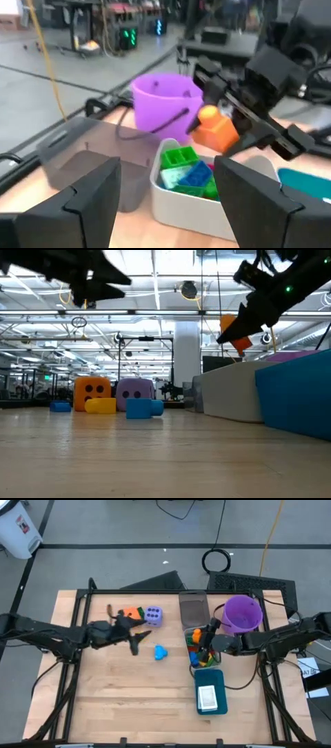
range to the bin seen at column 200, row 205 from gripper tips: 24 cm
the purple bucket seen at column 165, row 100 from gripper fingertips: 37 cm
